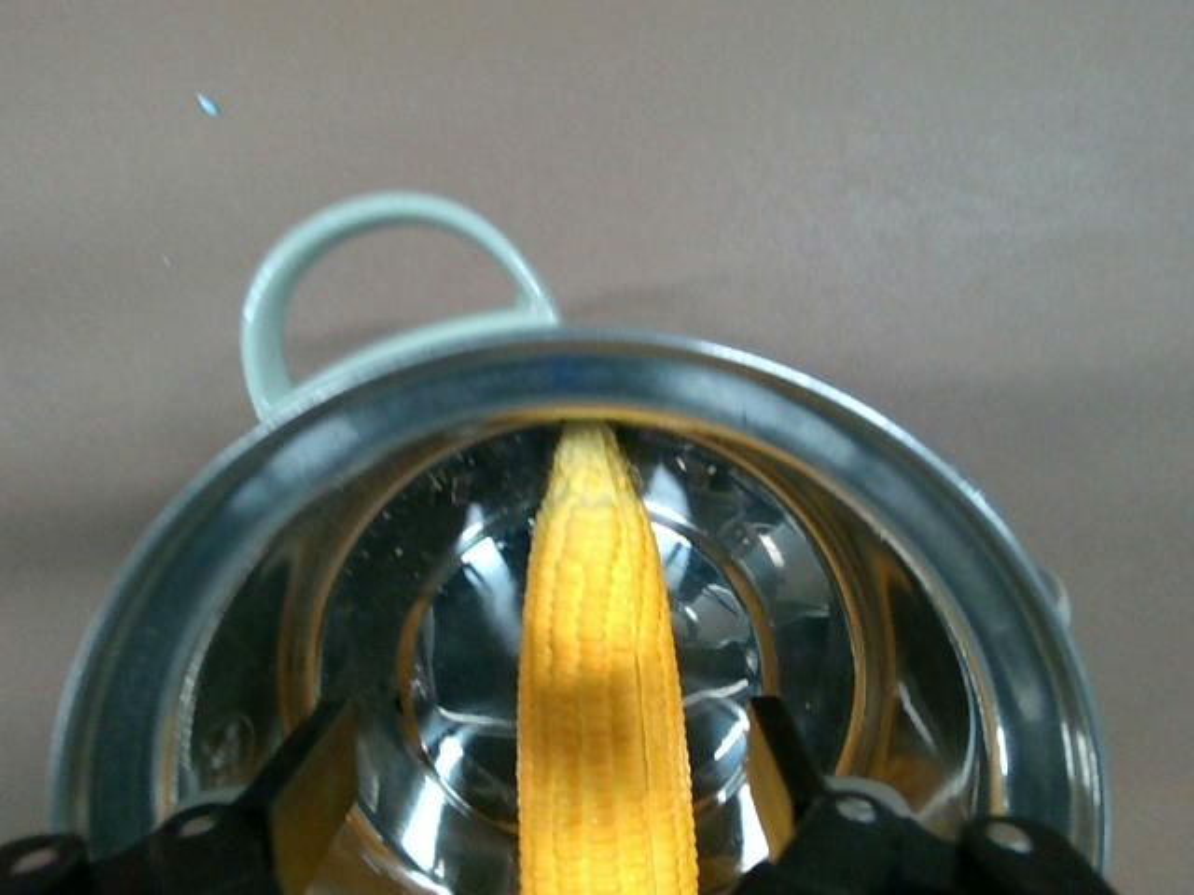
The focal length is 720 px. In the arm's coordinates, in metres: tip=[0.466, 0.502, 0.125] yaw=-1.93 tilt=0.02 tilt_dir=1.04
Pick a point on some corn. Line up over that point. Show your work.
Corn: pixel (601, 653)
Where the gripper would land: (558, 688)
Gap right in the image ~ 0.011 m
Gap up in the image ~ 0.008 m
Image right, in the arm's axes = (cos(yaw), sin(yaw)) = (cos(-1.93), sin(-1.93)) = (-0.352, -0.936)
Image up, in the arm's axes = (-sin(yaw), cos(yaw)) = (0.936, -0.352)
Move = gap right * image right + gap up * image up = 0.011 * (-0.352, -0.936) + 0.008 * (0.936, -0.352) = (0.004, -0.013) m
Target = tip + move = (0.466, 0.502) + (0.004, -0.013) = (0.470, 0.489) m
Length of the move = sqrt(0.004**2 + (-0.013)**2) = 0.014 m
Lined up already (within 0.02 m)? 0.014 < 0.02, so yes
